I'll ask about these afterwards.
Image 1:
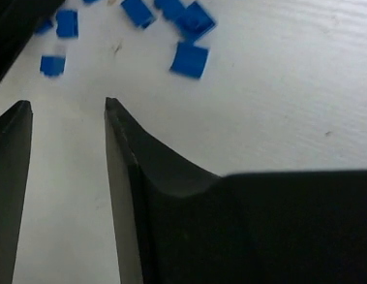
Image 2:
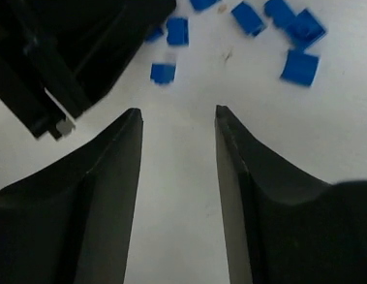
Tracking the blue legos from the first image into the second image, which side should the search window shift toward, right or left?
right
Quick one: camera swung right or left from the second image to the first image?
right
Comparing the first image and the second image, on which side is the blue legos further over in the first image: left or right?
left
